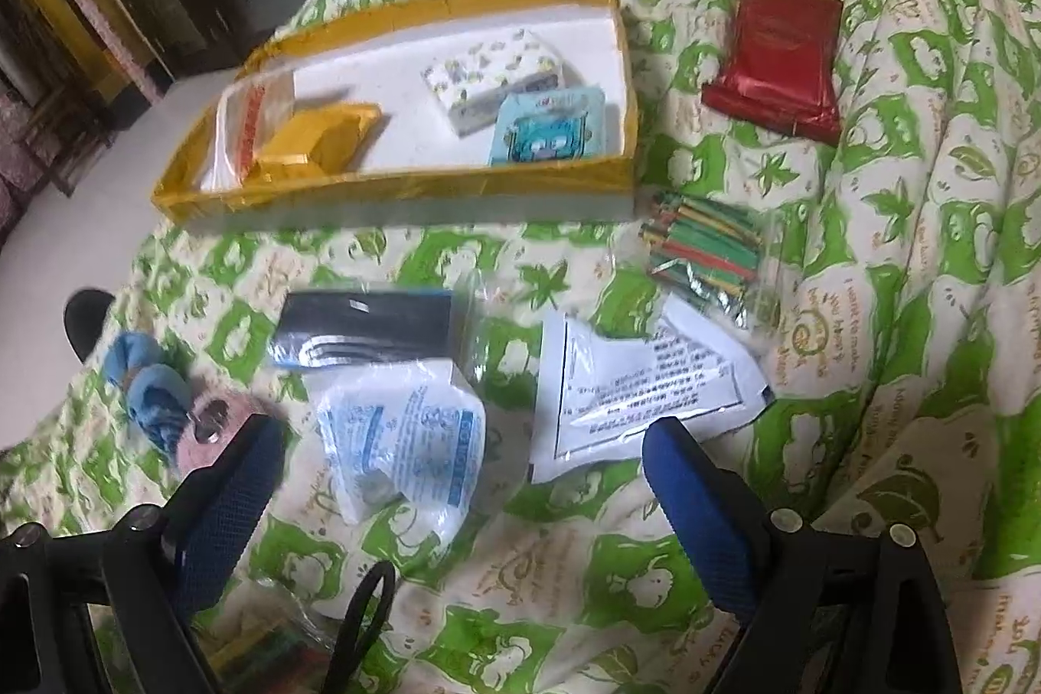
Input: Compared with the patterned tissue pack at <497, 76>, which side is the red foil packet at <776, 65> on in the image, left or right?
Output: right
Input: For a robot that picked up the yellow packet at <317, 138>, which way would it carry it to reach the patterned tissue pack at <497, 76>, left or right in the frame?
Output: right
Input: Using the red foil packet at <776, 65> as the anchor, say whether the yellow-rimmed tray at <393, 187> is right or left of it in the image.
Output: left
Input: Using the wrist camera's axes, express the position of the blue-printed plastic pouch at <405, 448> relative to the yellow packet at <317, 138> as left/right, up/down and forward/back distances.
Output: 7 centimetres to the right / 14 centimetres down / 11 centimetres back
